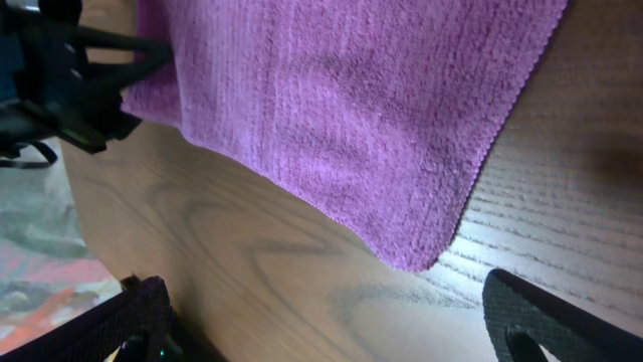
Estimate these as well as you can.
(1) Horizontal and vertical move so the jaws point at the purple microfibre cloth at (352, 95)? Roughly is fine.
Solution: right by 2 centimetres, up by 4 centimetres
(2) I need the approach-axis distance from the fingertips to the purple microfibre cloth at (352, 95). Roughly is fine.
Solution: 10 centimetres
